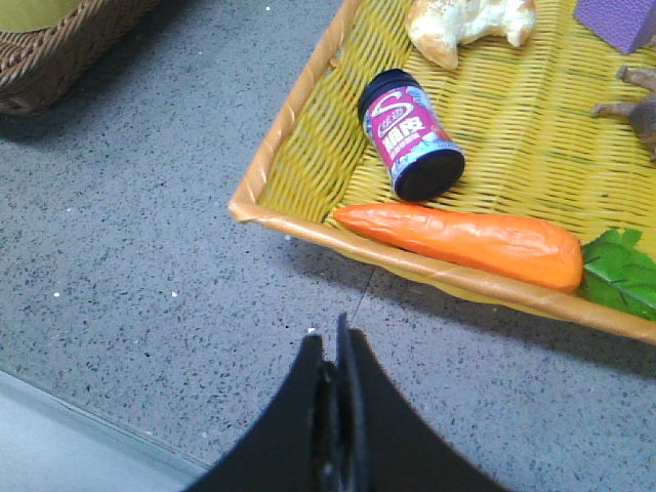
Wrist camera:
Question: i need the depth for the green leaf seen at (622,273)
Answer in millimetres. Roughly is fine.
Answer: 261 mm

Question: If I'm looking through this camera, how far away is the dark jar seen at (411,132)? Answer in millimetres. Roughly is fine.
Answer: 310 mm

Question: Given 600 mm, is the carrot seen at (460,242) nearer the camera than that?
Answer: Yes

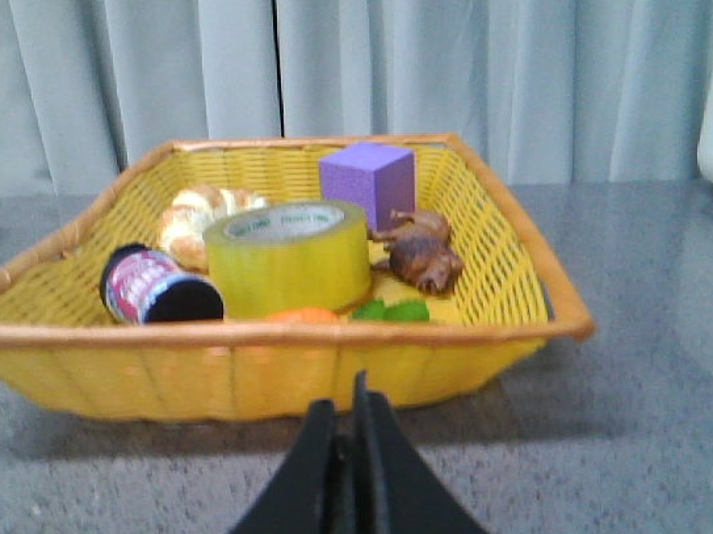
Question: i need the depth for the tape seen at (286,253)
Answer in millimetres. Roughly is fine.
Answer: 391 mm

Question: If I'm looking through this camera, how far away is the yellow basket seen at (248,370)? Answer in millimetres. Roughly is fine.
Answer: 277 mm

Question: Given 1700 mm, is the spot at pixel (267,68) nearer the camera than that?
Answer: Yes

